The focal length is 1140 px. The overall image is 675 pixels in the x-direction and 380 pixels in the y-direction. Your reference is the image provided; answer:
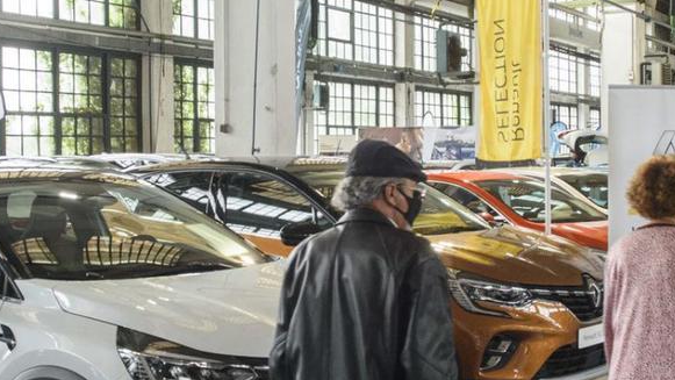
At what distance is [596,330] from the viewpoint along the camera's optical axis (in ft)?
22.2

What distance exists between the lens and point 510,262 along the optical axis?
6.98m

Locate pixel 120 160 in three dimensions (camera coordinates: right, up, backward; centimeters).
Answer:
(-187, 25, -982)

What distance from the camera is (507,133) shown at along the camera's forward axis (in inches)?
419

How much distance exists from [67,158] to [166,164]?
3.12 ft

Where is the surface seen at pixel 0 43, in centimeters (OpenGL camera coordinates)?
(-725, 315, -2450)

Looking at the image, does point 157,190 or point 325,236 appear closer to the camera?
point 325,236

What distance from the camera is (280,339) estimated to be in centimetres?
310

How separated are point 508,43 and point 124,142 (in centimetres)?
1899

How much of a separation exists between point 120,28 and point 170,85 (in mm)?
2097

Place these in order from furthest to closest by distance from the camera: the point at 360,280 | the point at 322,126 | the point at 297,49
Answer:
the point at 322,126, the point at 297,49, the point at 360,280

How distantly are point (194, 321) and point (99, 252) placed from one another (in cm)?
82

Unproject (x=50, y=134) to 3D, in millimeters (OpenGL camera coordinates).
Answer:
(-6695, 1301, -26569)

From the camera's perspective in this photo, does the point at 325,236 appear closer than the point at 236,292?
Yes

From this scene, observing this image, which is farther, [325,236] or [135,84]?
[135,84]

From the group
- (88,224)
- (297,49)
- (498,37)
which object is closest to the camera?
(88,224)

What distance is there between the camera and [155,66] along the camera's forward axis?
28351mm

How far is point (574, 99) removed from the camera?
48594 millimetres

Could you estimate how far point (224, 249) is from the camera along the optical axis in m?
5.29

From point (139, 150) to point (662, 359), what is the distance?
2542 centimetres

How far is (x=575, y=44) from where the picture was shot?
45.9 metres

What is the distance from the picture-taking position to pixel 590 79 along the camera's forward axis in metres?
51.2

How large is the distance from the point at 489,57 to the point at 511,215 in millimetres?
1775
